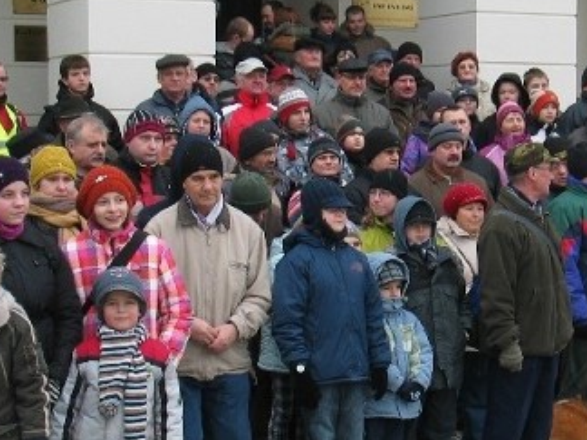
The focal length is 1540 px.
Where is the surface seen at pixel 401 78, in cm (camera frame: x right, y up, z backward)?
(78, 103, -1120)

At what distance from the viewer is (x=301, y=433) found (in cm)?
801

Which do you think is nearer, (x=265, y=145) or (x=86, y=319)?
(x=86, y=319)

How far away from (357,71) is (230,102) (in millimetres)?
976

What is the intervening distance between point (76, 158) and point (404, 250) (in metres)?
1.73

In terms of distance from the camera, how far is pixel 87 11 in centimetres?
1152

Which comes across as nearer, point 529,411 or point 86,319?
point 86,319

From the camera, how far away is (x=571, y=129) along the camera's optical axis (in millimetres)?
11469

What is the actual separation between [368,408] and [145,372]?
1472 millimetres

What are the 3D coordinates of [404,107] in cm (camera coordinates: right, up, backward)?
(82, 82, -1126)

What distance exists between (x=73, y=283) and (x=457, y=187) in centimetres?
247

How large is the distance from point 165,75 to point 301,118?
1198 millimetres

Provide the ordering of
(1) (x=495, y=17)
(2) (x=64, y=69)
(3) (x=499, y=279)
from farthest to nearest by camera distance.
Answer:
(1) (x=495, y=17) → (2) (x=64, y=69) → (3) (x=499, y=279)

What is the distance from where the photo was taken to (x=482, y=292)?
7.54m

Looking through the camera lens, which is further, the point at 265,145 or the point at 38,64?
the point at 38,64

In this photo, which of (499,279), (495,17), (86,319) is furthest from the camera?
(495,17)

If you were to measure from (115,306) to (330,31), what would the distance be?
7.38m

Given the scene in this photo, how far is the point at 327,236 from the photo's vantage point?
23.6 feet

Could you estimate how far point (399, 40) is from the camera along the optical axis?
51.6 feet

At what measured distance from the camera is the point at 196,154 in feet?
22.7

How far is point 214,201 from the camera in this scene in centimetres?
700

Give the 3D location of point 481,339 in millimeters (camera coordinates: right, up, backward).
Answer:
(930, -594, -7600)

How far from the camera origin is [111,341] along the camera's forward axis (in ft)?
20.3
